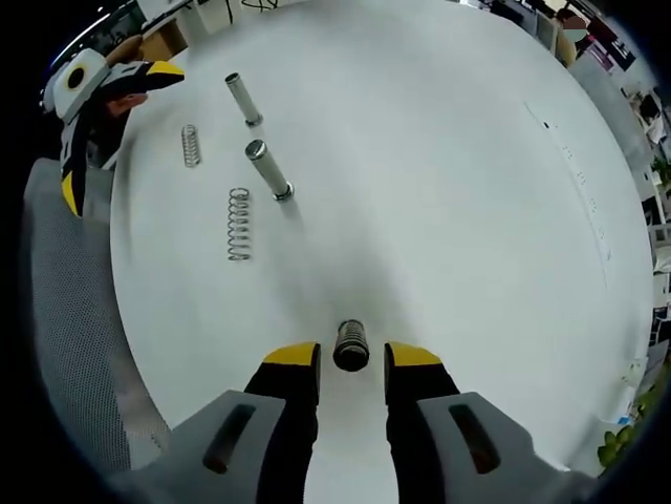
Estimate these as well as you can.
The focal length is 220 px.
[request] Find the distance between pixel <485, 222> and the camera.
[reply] 6.0 in
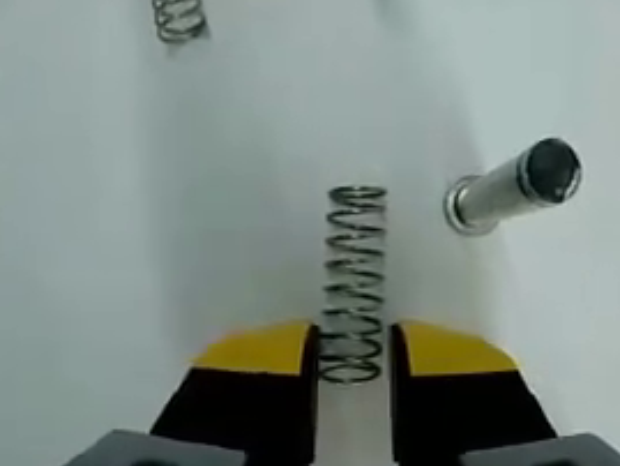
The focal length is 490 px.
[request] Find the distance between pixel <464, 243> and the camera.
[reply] 5.2 in
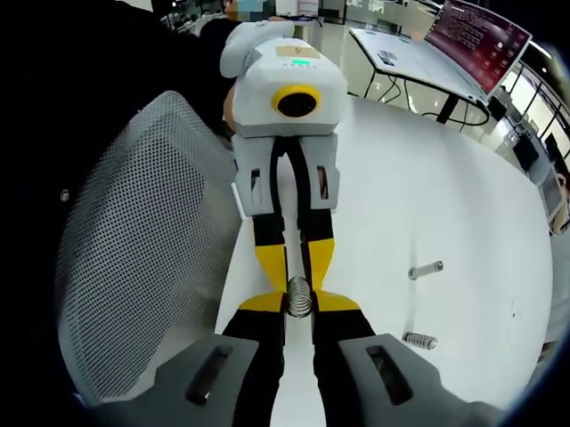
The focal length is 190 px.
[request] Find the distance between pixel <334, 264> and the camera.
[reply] 8.4 in
